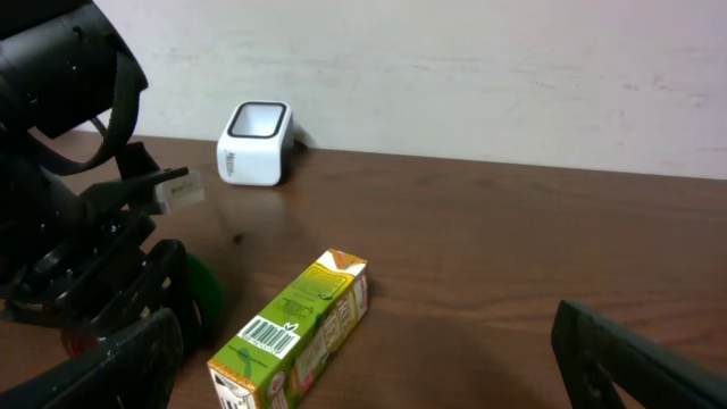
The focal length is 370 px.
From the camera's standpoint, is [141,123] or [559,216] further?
[141,123]

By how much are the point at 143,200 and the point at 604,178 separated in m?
0.583

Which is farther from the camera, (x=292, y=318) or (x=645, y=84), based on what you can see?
(x=645, y=84)

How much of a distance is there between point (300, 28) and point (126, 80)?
38.8 centimetres

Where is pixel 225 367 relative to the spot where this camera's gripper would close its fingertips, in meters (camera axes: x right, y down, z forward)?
(-0.076, 0.058, 0.111)

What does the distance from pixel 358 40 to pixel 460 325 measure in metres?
0.409

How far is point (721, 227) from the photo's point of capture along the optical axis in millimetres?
433

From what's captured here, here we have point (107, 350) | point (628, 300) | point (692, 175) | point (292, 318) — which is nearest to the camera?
point (107, 350)

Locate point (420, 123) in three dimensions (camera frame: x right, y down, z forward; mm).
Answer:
(94, -123, 569)

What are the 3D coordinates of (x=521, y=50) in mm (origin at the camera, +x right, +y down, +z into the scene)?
(218, -206, 494)

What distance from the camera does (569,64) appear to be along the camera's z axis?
0.491m

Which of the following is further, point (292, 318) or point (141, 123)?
point (141, 123)

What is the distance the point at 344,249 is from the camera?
392 millimetres

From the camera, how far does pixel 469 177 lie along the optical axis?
537mm

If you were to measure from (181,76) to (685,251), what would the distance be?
2.381 ft

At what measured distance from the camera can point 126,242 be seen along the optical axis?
0.677ft

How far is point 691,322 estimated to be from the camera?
0.311m

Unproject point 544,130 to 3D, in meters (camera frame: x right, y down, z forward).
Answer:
(0.272, -0.108, 0.541)

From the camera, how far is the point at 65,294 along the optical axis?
0.176 metres

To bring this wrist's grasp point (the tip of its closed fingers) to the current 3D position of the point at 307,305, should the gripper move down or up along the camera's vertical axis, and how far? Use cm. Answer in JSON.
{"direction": "down", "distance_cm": 3.5}

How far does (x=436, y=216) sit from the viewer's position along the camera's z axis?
1.470 feet

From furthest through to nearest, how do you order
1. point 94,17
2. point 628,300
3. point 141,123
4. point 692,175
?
point 141,123, point 692,175, point 628,300, point 94,17

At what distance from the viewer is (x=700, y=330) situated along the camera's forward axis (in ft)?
0.999

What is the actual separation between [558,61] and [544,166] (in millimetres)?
155

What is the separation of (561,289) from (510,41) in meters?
0.332

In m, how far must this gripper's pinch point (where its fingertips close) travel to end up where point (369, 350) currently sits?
0.208

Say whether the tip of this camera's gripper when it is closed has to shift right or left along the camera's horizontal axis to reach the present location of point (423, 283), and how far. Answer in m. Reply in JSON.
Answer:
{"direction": "right", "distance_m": 0.060}
